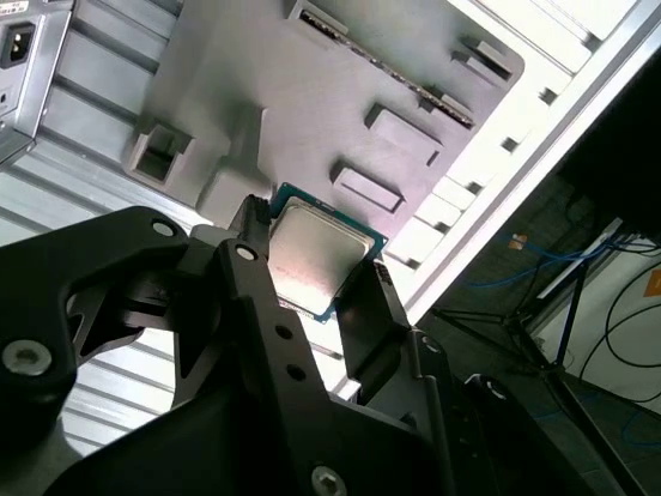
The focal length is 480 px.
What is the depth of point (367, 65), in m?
0.32
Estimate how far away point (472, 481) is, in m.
0.08
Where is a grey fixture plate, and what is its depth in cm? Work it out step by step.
Pixel: (236, 54)
Endpoints: (155, 79), (478, 128)
Size in the image = sqrt((478 - 155)^2 + (128 - 79)^2) = 327 px
Actual size: about 22.1 cm
Depth = focal length * actual size / size in the image = 480 * 22.1 / 327 = 32.4 cm
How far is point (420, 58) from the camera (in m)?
0.32
